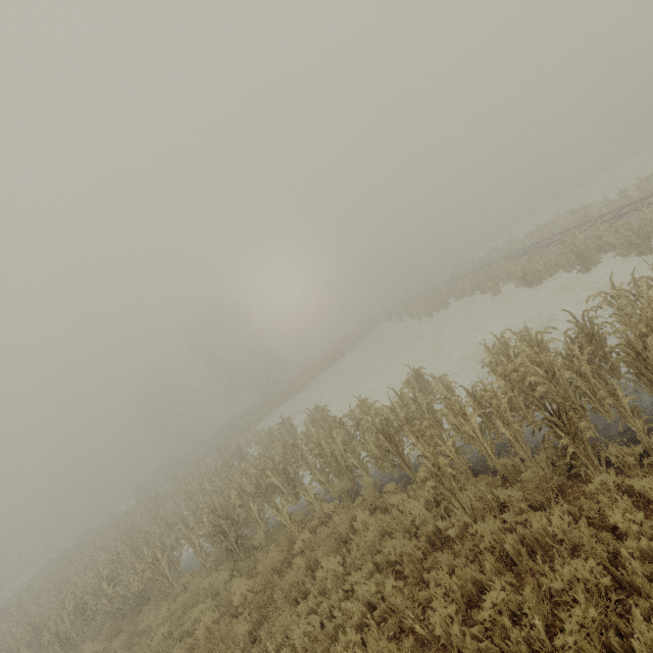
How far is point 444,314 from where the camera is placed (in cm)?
2828

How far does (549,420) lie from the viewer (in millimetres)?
5441

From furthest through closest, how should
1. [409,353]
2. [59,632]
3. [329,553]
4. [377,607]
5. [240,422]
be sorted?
1. [240,422]
2. [409,353]
3. [59,632]
4. [329,553]
5. [377,607]

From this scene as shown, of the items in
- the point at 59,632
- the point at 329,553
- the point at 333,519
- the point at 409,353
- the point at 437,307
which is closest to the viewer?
the point at 329,553

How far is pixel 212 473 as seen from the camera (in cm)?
1833

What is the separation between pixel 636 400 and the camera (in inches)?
261

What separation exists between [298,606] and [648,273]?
15061 millimetres

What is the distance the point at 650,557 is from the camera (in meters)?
4.11

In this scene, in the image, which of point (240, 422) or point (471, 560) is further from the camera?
point (240, 422)

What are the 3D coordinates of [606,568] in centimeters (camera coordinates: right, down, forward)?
(366, 317, 427)

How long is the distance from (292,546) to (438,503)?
4328 millimetres

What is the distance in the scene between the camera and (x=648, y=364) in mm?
5656

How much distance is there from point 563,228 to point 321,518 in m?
27.3

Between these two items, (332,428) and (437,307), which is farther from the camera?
(437,307)

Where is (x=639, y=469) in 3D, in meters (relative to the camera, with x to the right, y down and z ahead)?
(4.86, 2.23, 5.07)

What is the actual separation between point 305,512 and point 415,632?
255 inches

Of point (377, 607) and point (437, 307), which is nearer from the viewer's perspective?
point (377, 607)

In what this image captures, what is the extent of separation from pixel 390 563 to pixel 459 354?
11796 millimetres

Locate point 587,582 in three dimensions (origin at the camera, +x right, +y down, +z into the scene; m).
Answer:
(3.16, 3.10, 3.96)

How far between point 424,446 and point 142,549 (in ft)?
45.9

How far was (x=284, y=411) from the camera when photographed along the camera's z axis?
112ft

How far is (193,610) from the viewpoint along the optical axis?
9.20 meters
